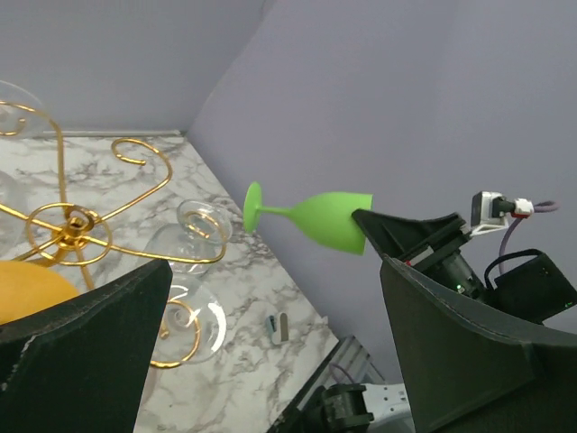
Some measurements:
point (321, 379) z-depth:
77.4 centimeters
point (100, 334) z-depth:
9.4 centimeters
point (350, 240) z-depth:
45.5 centimeters
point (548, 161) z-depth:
63.4 centimeters
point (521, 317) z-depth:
35.8 centimeters
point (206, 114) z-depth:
101.3 centimeters
